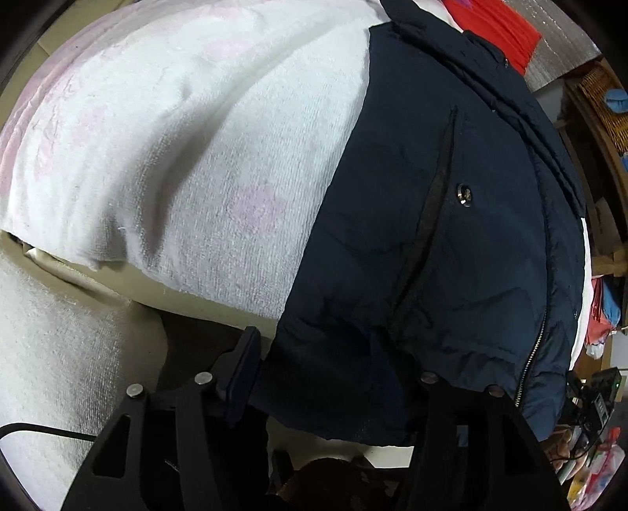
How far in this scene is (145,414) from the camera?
2.08 inches

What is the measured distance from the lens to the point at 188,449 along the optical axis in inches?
1.70

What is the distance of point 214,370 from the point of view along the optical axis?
7.9cm

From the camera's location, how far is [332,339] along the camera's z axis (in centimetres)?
12.4

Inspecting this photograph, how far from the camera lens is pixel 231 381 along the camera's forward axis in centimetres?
7.5

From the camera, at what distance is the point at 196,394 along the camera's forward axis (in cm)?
6.5

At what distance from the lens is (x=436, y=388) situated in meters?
0.069

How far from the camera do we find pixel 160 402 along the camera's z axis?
0.194ft
